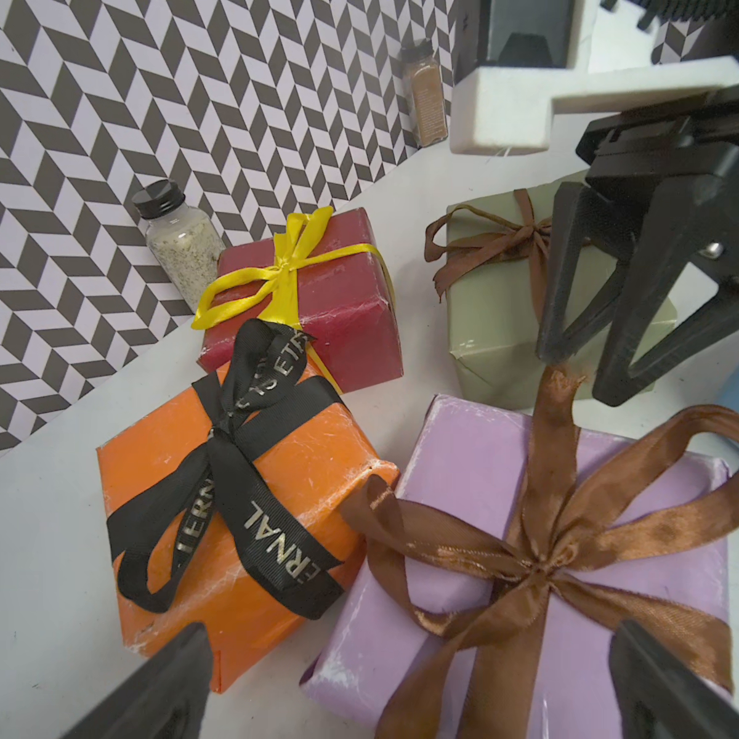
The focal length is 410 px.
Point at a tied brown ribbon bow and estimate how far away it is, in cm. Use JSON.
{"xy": [547, 562], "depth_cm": 15.8}
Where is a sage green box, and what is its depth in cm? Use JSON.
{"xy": [486, 333], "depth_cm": 25.4}
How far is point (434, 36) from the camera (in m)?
0.579
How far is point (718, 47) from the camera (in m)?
0.143
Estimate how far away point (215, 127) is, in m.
0.434
